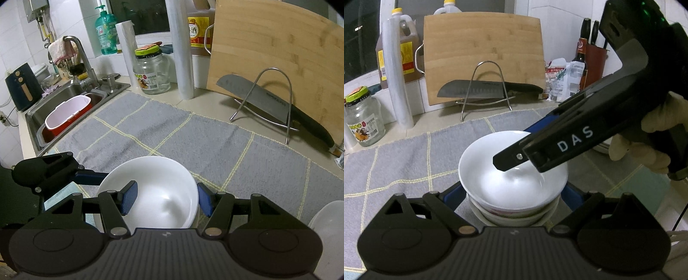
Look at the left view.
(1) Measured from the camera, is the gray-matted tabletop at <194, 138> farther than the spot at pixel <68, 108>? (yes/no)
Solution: No.
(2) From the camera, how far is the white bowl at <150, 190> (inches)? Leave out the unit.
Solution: 7.2
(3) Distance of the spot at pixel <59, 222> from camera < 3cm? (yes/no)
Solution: No.
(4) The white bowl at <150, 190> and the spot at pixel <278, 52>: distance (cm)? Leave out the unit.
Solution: 33.6
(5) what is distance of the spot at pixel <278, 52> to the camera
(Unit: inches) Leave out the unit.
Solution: 8.5
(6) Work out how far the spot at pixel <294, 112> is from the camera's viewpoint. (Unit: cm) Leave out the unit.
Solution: 22.9
